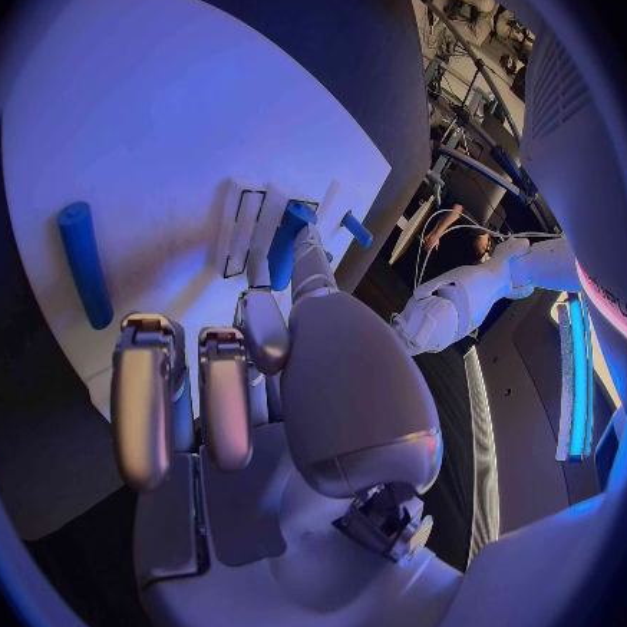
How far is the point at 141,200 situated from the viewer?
0.197 ft

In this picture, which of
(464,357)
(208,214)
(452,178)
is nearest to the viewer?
(208,214)

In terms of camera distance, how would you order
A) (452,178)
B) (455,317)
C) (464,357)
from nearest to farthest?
(455,317), (452,178), (464,357)

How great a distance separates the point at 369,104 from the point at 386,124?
0.061 m

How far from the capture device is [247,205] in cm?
10.4

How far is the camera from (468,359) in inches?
100.33

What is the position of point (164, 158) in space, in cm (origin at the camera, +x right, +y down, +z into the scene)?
(-6.5, -5.5, 5.9)

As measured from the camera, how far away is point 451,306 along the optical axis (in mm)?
318

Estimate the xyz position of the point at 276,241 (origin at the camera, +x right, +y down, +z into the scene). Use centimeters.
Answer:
(-2.7, -4.2, 13.6)

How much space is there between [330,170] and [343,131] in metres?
0.032

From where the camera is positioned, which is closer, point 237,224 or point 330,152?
point 237,224

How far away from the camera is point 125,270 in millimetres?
70

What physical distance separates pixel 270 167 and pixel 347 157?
0.098 metres

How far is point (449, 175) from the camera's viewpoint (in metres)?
1.214

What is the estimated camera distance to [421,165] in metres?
0.425

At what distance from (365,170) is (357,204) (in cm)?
4.8

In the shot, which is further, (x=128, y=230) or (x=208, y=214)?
(x=208, y=214)

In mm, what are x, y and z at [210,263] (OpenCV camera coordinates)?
(-72, -28, 121)

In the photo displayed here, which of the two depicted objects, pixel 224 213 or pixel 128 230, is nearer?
pixel 128 230

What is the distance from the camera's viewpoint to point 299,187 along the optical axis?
5.69 inches

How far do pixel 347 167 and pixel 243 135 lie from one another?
131 mm

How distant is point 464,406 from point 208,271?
2719 millimetres

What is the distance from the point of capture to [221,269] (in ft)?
0.414
